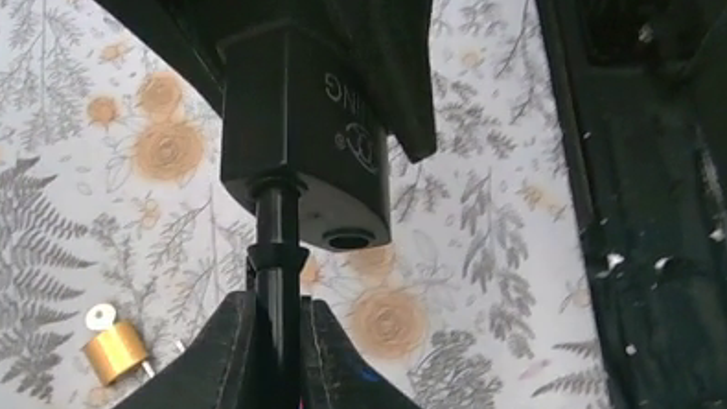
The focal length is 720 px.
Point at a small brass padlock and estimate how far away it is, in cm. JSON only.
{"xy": [118, 349], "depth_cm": 39.2}
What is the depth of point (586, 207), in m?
0.403
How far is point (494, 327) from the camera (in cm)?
38.3
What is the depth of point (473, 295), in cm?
39.0
